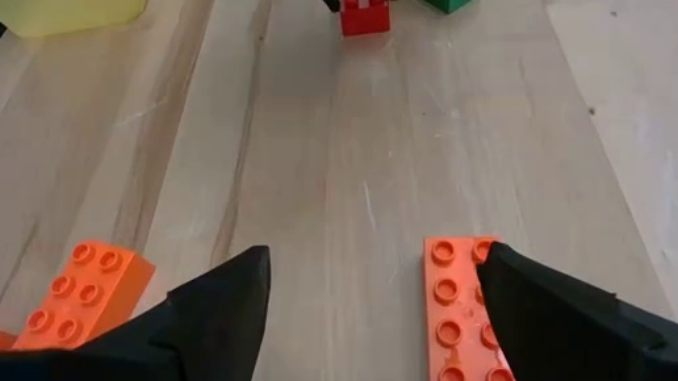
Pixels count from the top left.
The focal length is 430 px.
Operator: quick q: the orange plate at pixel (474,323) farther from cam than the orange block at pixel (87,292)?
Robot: No.
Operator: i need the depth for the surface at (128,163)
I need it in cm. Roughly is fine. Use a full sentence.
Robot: Seen from the camera, the surface at (128,163) lies at a depth of 25 centimeters.
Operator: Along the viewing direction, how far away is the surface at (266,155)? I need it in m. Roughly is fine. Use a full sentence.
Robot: The depth of the surface at (266,155) is 0.24 meters.
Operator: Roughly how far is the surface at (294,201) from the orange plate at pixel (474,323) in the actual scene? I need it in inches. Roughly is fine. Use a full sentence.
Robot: The surface at (294,201) and the orange plate at pixel (474,323) sit about 4 inches from each other.
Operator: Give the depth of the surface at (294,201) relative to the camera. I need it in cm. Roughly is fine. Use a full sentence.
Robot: The surface at (294,201) lies at roughly 22 centimeters from the camera.
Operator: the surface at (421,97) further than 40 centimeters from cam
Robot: No.
